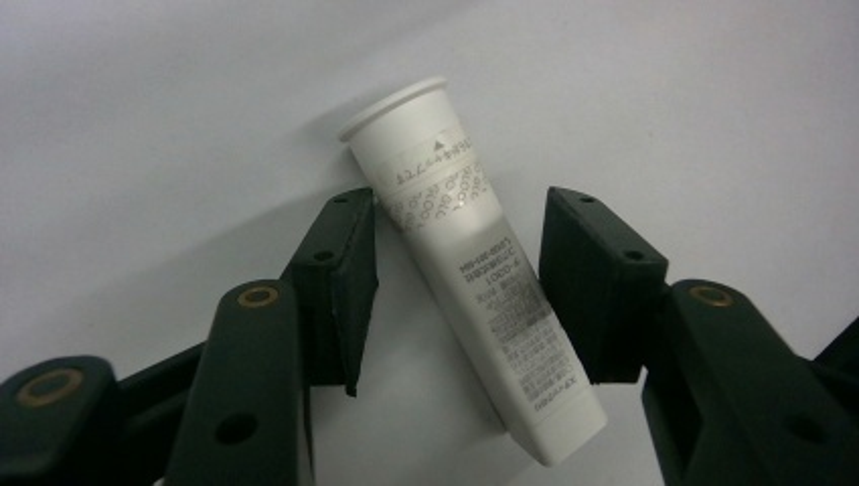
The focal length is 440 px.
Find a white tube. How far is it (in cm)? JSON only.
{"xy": [477, 266], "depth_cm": 9.3}
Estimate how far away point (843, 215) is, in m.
0.16
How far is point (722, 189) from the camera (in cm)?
14.1
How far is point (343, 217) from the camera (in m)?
0.08
